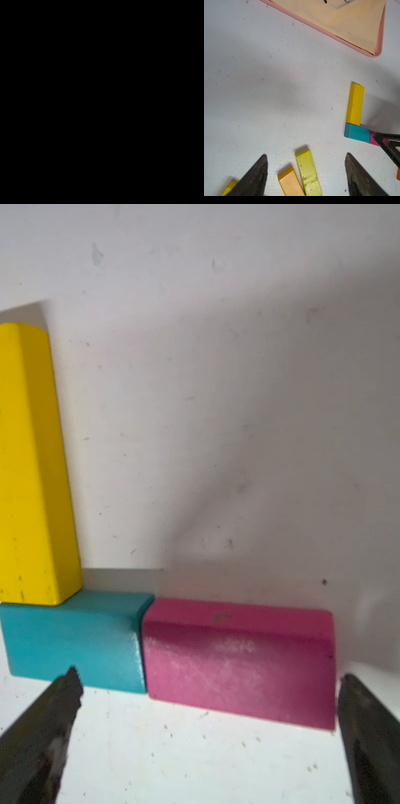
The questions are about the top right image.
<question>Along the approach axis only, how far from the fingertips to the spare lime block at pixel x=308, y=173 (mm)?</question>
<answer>57 millimetres</answer>
